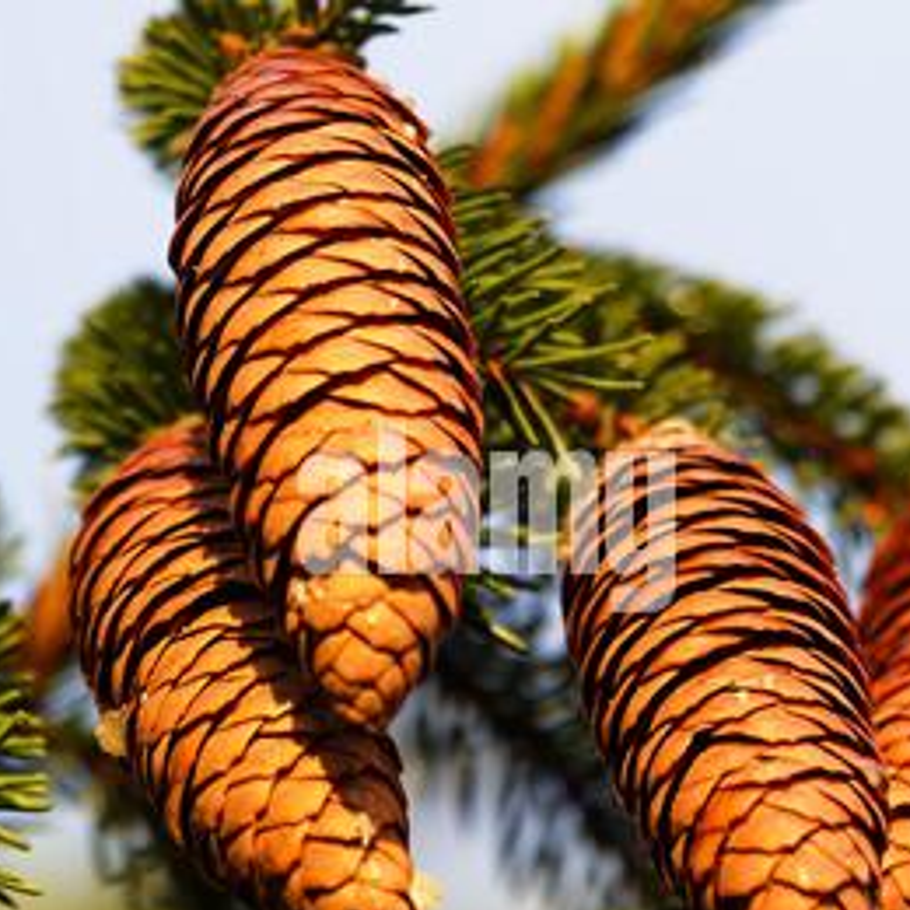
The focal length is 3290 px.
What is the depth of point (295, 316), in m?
0.486
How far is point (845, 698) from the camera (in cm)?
49.6
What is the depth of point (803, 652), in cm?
49.8
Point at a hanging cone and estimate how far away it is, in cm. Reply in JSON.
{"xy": [334, 365], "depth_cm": 48.0}
